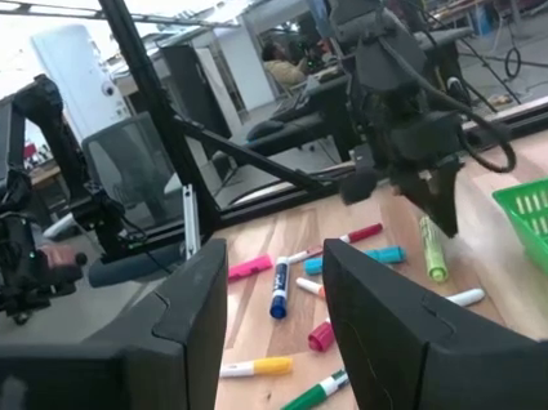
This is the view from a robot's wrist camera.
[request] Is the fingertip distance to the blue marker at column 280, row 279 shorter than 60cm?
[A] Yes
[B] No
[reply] [A]
